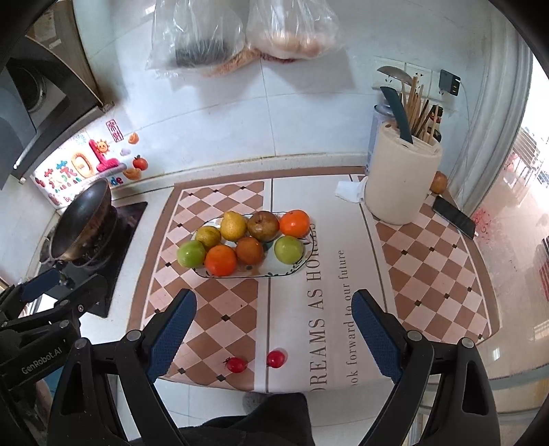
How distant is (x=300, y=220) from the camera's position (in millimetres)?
408

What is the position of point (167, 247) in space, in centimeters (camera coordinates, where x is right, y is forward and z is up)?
(-27.0, 49.7, -3.7)

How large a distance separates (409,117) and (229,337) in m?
0.548

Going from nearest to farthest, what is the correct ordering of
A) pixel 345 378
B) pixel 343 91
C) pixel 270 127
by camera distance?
1. pixel 345 378
2. pixel 343 91
3. pixel 270 127

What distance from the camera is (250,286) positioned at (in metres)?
0.412

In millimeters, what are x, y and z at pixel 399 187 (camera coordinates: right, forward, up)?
(257, 368, 93)

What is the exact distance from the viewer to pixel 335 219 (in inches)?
19.06

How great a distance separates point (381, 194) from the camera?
41.9cm

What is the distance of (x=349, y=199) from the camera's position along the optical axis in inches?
19.87

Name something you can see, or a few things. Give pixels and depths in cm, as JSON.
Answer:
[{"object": "patterned oval plate", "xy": [294, 269], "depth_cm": 39.0}, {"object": "cream utensil holder", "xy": [401, 181], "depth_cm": 35.7}, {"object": "phone", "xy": [453, 215], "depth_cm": 42.6}]

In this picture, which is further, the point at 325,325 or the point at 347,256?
the point at 347,256

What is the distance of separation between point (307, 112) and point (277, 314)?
1.551 ft

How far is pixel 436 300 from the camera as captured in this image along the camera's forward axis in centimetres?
32.7

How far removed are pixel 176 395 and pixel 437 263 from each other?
1.361m

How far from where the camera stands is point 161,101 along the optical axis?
0.416m

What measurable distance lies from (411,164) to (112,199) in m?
0.988

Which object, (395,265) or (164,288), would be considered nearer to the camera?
(395,265)

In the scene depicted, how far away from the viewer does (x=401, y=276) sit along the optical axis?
0.375 meters
